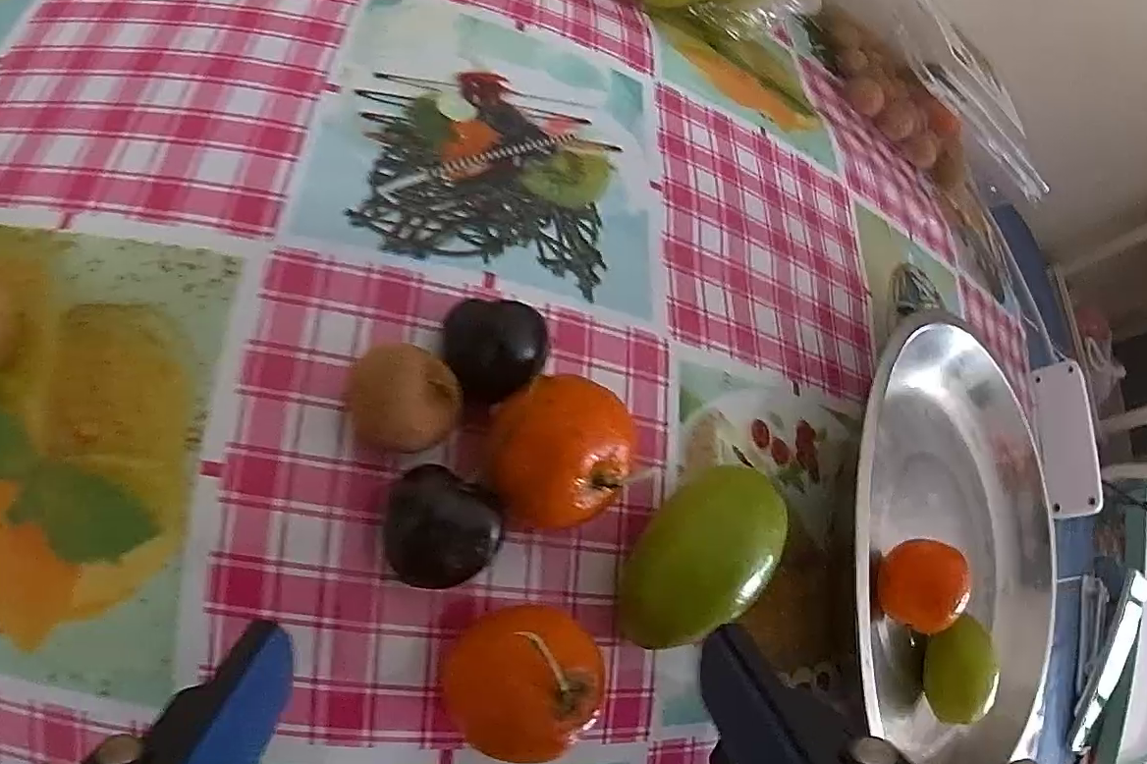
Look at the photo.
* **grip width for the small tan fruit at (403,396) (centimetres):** 2.6
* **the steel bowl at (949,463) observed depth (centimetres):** 24.7
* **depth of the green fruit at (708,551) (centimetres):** 14.3
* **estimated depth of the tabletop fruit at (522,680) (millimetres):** 120
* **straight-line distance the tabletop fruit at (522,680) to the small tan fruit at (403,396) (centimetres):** 6.5
